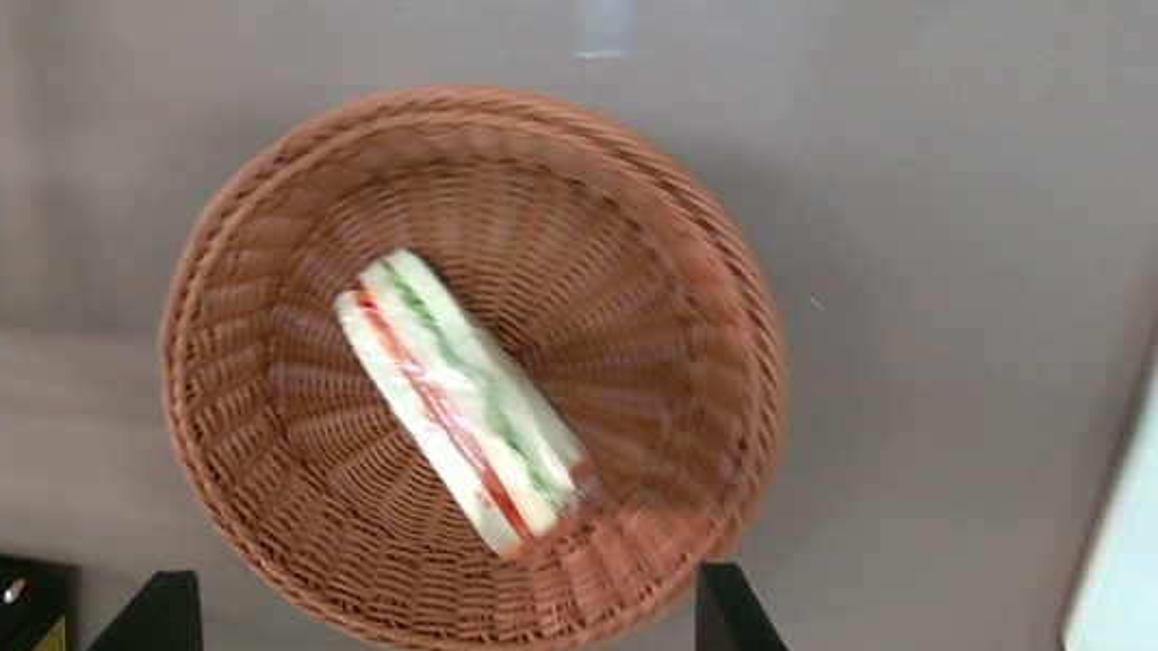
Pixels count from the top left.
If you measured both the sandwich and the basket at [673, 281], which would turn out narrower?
sandwich
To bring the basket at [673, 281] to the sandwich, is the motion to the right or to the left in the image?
left
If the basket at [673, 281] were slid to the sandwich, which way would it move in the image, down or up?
down
